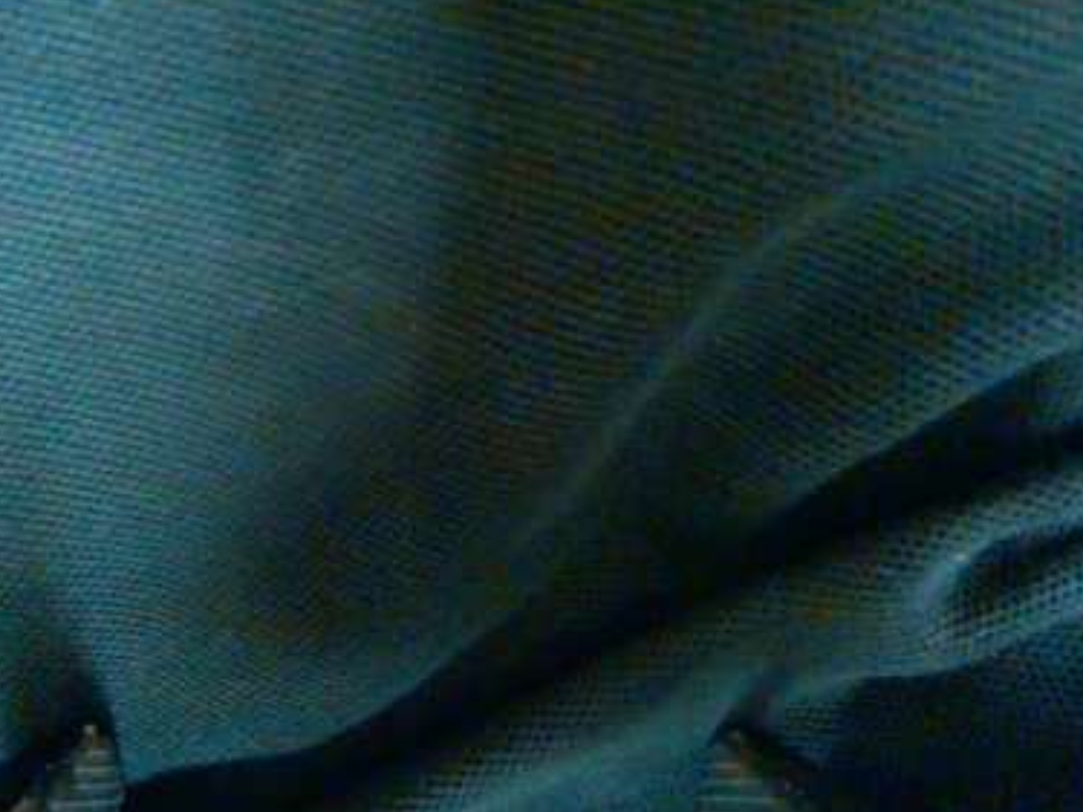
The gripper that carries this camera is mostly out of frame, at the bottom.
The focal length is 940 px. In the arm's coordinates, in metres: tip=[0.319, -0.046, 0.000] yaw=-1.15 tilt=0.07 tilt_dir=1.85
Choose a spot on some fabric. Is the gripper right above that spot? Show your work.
Fabric: at (399, 353)
Spot straight below the gripper: (405, 776)
Gap right in the image ≈ 0.000 m
Gap up in the image ≈ 0.043 m
Image right, in the arm's axes = (cos(yaw), sin(yaw)) = (cos(-1.15), sin(-1.15)) = (0.408, -0.913)
Image up, in the arm's axes = (-sin(yaw), cos(yaw)) = (0.913, 0.408)
Move = gap right × image right + gap up × image up = 0.000 × (0.408, -0.913) + 0.043 × (0.913, 0.408) = (0.039, 0.018) m
Goal = tip + move = (0.319, -0.046) + (0.039, 0.018) = (0.358, -0.028) m
Length of the move = √(0.039² + 0.018²) = 0.043 m
Lined up (within 0.02 m)? 0.043 ≥ 0.02, so no
